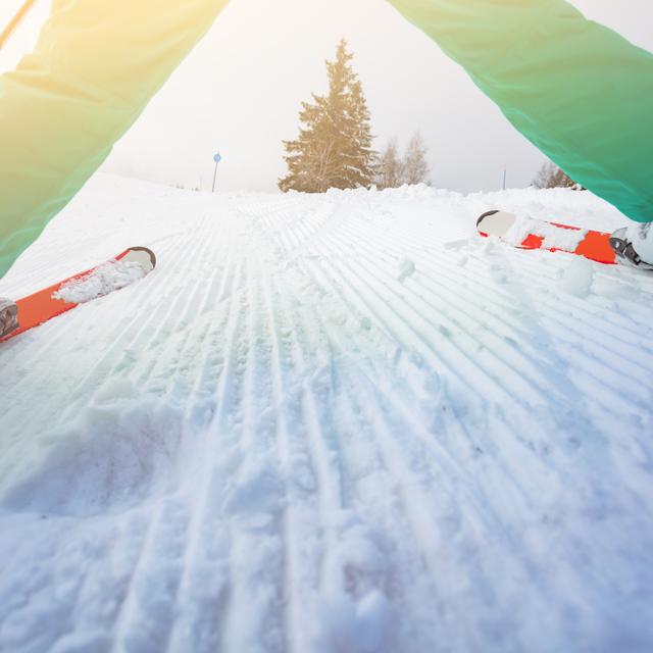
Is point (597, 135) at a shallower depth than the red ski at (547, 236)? Yes
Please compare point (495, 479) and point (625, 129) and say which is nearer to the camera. Point (495, 479) sits closer.
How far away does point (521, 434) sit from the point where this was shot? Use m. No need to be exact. About 0.59 metres.
